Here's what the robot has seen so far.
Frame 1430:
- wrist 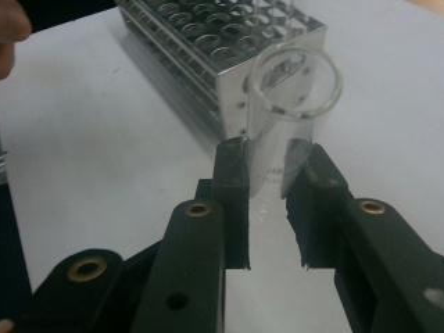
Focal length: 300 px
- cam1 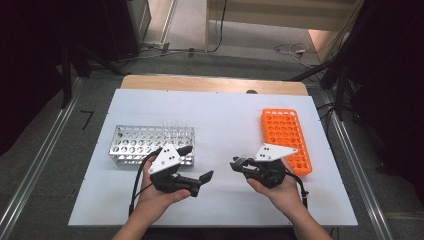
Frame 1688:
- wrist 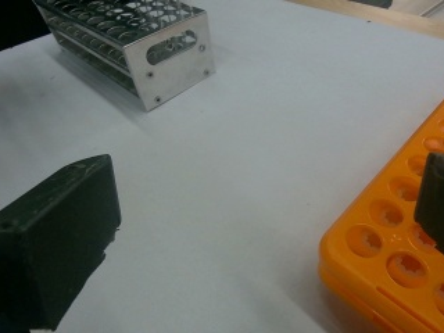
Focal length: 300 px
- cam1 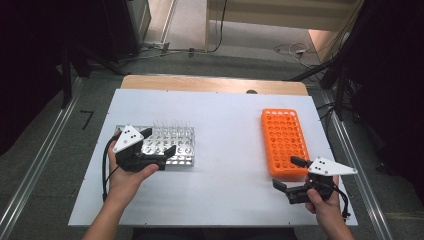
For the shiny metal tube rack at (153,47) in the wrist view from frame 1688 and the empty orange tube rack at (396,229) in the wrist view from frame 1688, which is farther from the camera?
The shiny metal tube rack

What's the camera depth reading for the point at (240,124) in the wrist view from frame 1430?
10.0 in

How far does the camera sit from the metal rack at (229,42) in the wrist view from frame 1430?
9.0 in

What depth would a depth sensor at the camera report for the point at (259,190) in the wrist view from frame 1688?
9.5 in

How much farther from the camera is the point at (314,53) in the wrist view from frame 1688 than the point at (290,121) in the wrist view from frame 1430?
12.2 in

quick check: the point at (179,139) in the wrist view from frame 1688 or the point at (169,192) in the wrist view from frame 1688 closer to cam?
The point at (169,192) in the wrist view from frame 1688

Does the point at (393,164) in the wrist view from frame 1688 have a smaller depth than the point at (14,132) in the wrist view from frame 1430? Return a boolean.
True

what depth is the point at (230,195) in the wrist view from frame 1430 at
3.1 in

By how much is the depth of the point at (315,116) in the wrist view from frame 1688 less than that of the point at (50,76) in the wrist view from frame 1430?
2.5 in

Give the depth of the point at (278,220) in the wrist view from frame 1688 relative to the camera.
8.7 in

